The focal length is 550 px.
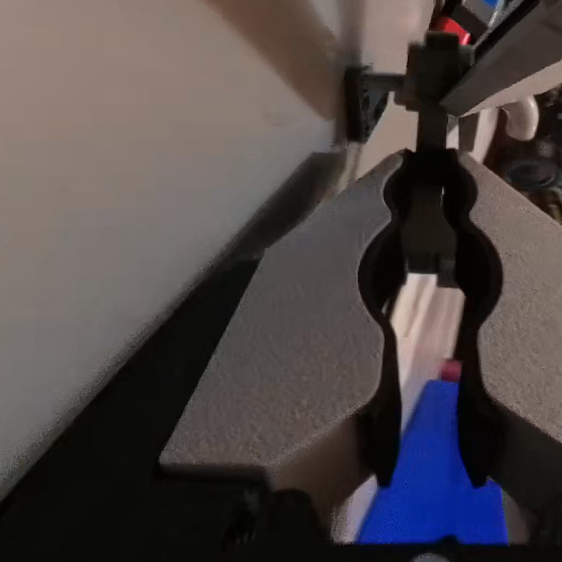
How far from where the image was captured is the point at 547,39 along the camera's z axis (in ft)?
0.290

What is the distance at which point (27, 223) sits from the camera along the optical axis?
0.218ft

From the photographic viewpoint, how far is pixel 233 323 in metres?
0.088

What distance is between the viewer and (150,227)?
84mm

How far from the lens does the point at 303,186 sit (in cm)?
12.9

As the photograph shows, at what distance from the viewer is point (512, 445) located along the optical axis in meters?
0.067

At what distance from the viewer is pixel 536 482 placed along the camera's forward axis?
0.219 ft
